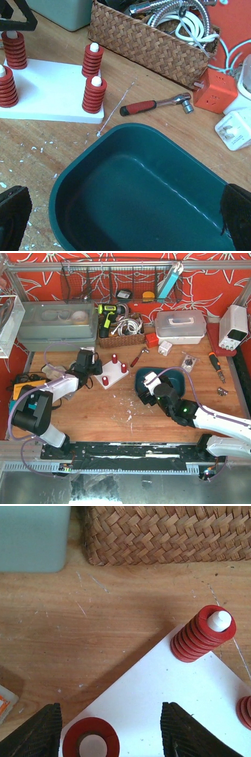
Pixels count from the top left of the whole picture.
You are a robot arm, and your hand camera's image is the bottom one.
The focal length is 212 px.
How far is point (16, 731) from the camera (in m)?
0.066
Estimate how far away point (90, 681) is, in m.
0.188
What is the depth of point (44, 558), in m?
0.196
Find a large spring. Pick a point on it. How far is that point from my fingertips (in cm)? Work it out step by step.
Where the fingertips would meet: pixel (110, 712), depth: about 9.5 cm
Large spring: pixel (90, 749), depth: about 10.2 cm
Forward = object depth - fingertip depth = 10.2 - 9.5 = 0.7 cm
Right of the fingertips: about -1.0 cm
Down from the fingertips: about 2.0 cm
Straight-line distance = sqrt(forward^2 + right^2 + down^2) = sqrt(0.7^2 + (-1.0)^2 + 2.0^2) = 2.3 cm
